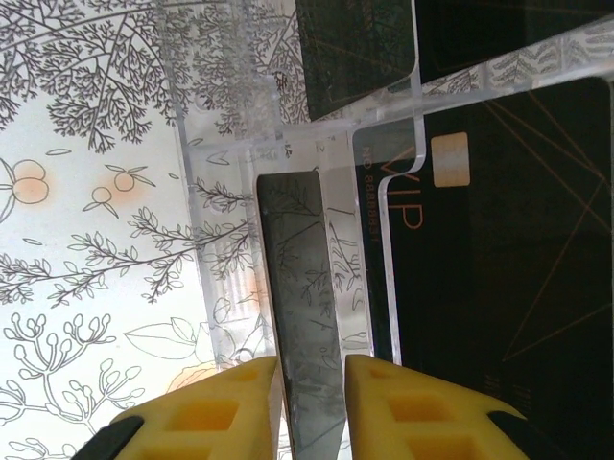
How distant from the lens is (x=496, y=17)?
0.07 metres

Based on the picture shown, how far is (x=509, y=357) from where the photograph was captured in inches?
3.06

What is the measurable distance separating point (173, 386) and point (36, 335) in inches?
2.03

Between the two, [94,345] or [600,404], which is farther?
[94,345]

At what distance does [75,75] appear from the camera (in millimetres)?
125

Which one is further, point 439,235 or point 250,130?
point 250,130

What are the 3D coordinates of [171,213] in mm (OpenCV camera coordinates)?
(-50, -6, 136)

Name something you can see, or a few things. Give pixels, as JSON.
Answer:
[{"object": "clear plastic tiered rack", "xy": [307, 144]}]

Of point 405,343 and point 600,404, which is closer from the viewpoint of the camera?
point 600,404

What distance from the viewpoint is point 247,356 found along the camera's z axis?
0.15 meters

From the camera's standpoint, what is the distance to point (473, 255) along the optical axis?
3.15 inches

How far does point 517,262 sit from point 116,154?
12.7 centimetres

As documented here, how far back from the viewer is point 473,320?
83 mm

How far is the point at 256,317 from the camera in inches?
5.75

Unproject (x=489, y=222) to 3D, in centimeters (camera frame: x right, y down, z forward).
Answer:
(3.7, -0.1, 7.6)

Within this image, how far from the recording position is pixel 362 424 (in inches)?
2.67
